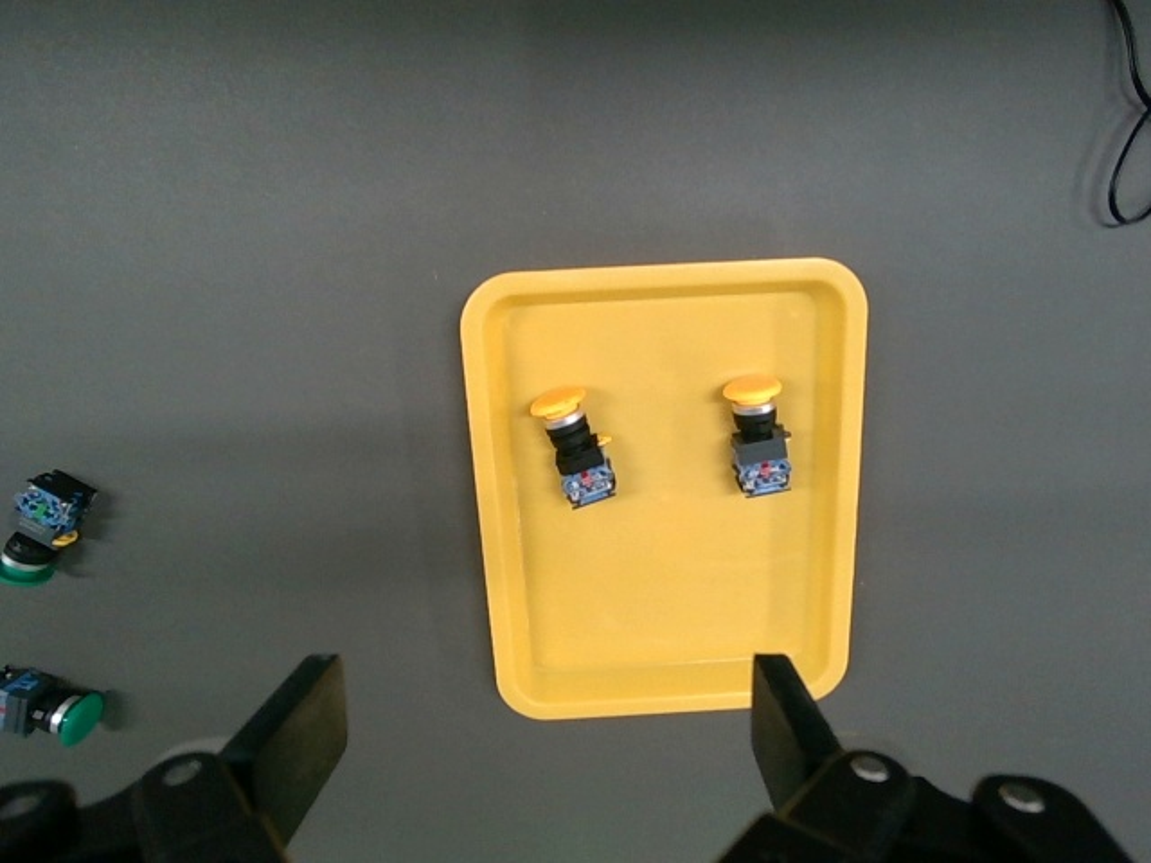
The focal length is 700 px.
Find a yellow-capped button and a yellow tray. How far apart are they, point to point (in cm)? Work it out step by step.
Yellow-capped button: at (749, 391), depth ≈ 46.5 cm
Yellow tray: at (633, 603), depth ≈ 53.9 cm
Gap across the image ≈ 17.5 cm
Depth gap = 53.9 - 46.5 = 7.4 cm
Total distance = √(gap across the image² + depth gap²) = √(17.5² + 7.4²) = 19.0 cm
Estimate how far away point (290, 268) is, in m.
0.472
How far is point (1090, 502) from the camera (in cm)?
52.3
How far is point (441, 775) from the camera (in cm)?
58.1
